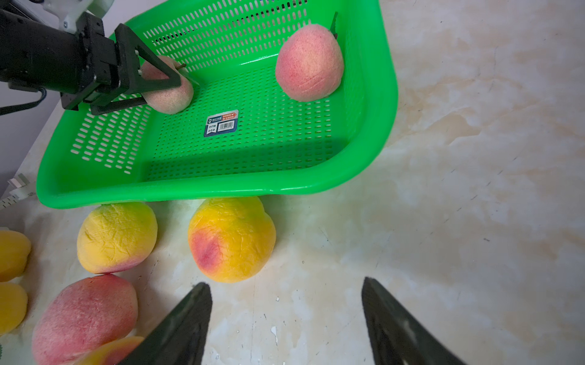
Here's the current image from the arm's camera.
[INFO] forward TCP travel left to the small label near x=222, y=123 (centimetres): 24
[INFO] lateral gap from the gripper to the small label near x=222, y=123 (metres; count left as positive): 0.10
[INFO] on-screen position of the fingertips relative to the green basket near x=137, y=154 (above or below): below
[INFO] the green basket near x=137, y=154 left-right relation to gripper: left
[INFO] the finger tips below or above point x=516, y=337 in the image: above
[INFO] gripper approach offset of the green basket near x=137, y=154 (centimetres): 23
